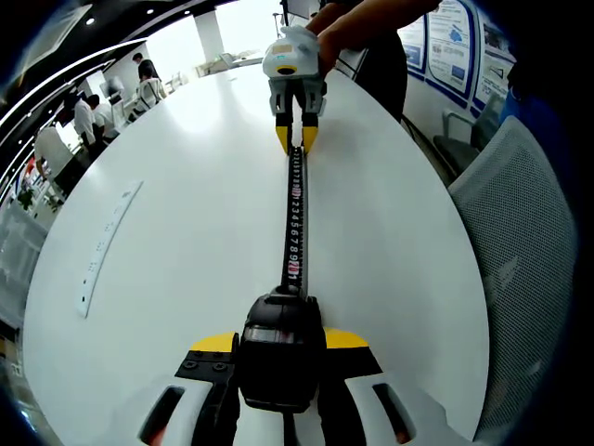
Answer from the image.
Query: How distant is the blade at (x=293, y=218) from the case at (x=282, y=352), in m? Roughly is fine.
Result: 0.16 m
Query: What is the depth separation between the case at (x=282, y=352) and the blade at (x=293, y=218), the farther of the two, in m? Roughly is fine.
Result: 0.14 m
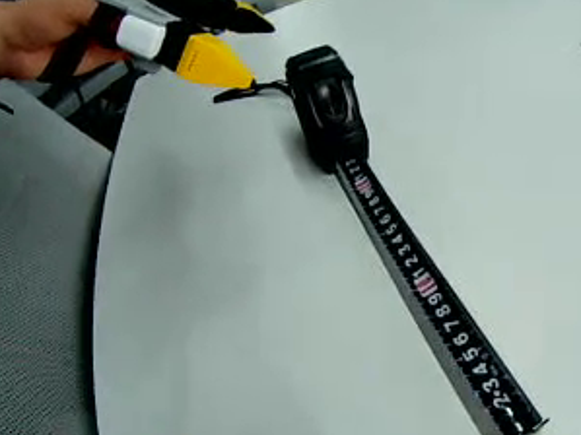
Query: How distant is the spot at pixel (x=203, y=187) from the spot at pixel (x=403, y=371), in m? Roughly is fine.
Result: 0.25 m
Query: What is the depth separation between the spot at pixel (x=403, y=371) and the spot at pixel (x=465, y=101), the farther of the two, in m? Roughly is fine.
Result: 0.14 m
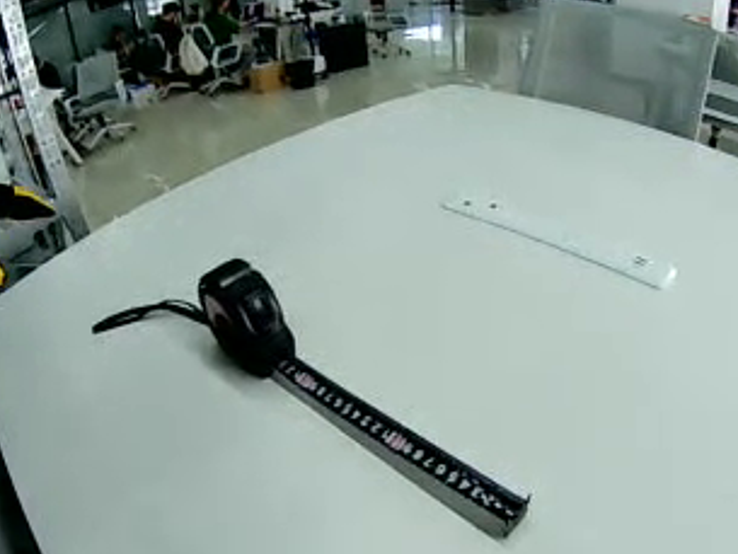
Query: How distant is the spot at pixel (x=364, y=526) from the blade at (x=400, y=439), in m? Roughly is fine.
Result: 0.07 m
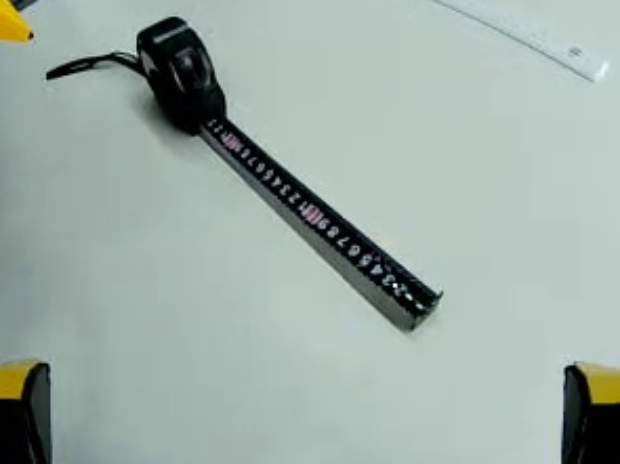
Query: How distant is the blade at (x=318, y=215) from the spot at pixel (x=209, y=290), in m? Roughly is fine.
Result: 0.09 m
